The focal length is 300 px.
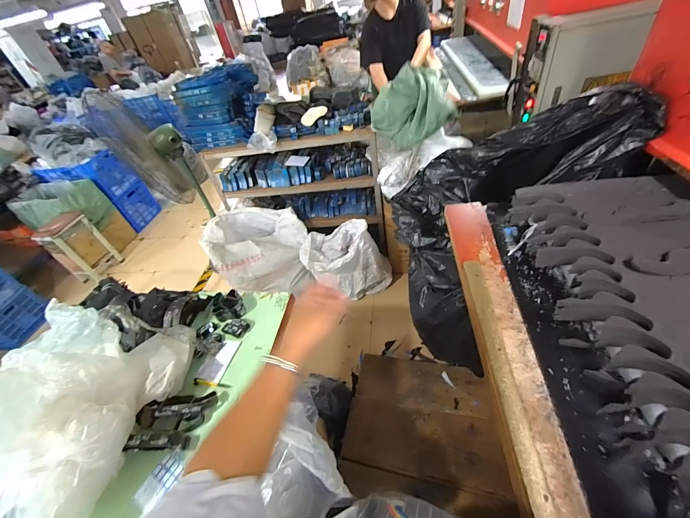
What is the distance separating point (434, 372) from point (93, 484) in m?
1.306

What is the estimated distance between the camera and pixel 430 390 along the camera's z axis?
1429 mm

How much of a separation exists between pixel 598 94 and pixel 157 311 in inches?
62.07

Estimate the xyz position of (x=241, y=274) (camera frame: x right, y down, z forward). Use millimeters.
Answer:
(-658, 100, 1896)

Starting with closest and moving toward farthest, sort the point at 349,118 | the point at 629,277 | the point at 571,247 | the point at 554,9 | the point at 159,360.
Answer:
1. the point at 629,277
2. the point at 571,247
3. the point at 159,360
4. the point at 554,9
5. the point at 349,118

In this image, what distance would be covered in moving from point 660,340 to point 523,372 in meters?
0.221

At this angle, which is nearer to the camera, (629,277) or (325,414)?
(629,277)

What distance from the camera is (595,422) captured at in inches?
20.04

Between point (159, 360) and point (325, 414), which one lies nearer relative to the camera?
point (159, 360)

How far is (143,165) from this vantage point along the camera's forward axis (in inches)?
76.60

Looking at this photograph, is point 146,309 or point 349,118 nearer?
point 146,309

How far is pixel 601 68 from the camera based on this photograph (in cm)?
115.3

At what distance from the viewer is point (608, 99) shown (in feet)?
2.692

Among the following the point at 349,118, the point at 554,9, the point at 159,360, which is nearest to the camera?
the point at 159,360

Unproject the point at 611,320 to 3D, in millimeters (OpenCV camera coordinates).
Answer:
(485, 112, 543)

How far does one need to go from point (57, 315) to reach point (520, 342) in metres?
1.282

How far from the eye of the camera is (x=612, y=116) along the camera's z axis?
2.736 ft

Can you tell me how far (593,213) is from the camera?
2.429ft

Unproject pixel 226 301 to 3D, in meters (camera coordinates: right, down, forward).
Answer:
(-0.457, 0.164, 1.151)

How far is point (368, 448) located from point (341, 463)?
130 mm

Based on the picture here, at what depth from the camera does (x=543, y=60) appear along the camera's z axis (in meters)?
1.198

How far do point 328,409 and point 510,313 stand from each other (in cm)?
108.7

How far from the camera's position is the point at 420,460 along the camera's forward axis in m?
1.248
